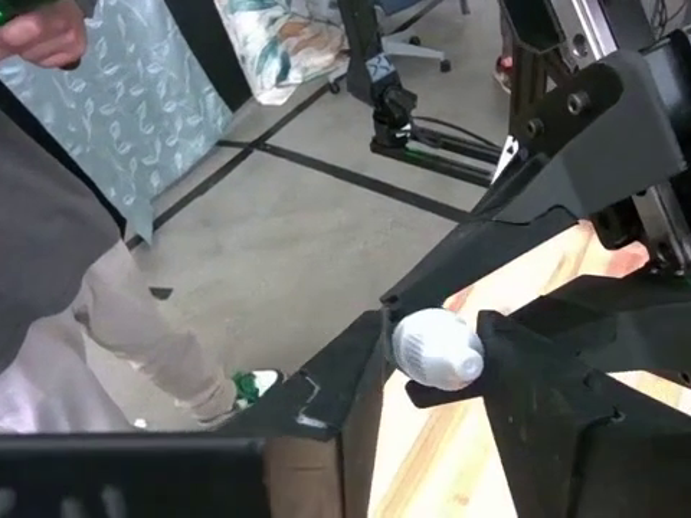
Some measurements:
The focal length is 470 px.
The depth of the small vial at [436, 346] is 10 cm.
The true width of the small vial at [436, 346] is 2 cm.
